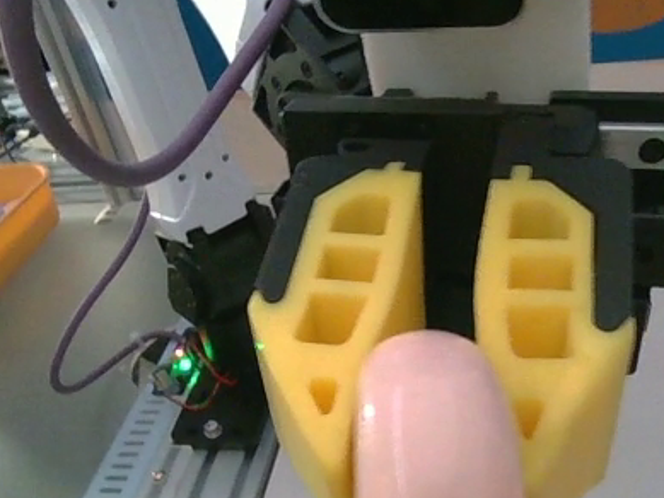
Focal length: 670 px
Point (185,422) lies at roughly 519mm from the camera.
The scene depth at point (123,389) is 578mm.
In this image, the depth of point (200,210) is roughly 459mm.
Of point (192,468) and point (431,324), the lower depth value goes to point (431,324).
Comparing how far point (487,116) and point (446,289) are from the camera, the nearer is point (487,116).
The distance of point (192,468) from point (487,116) is about 420mm.
Straight-line distance, point (185,422) to point (446,289): 399mm.
